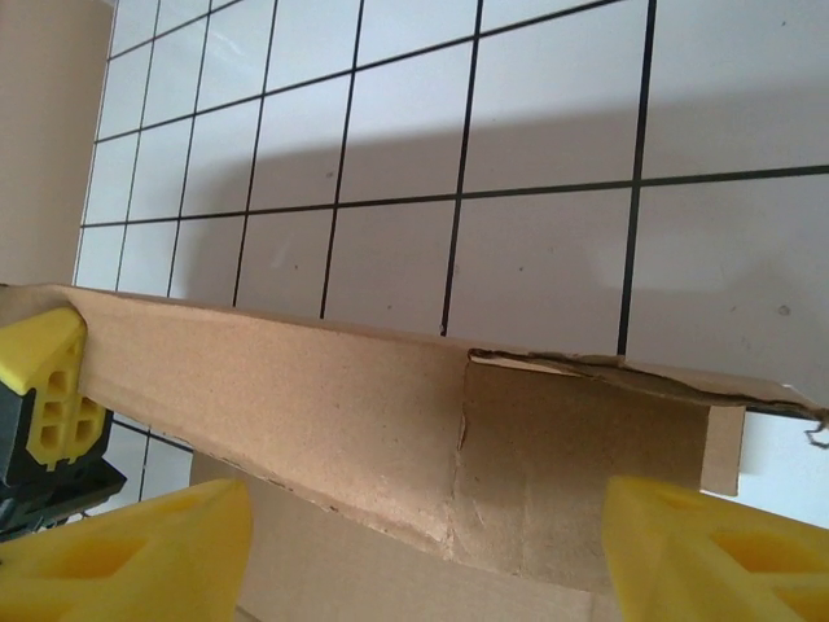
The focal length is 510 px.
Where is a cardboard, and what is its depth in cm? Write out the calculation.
Location: (476, 454)
Endpoints: (385, 533), (415, 338)
Span in pixels = sqrt((415 - 385)^2 + (533 - 338)^2) = 197 px
Physical span: about 4.8 cm
Depth = focal length * physical span / span in pixels = 510 * 4.8 / 197 = 12.4 cm
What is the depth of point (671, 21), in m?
0.25
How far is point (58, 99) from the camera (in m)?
0.61
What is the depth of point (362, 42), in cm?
36.5
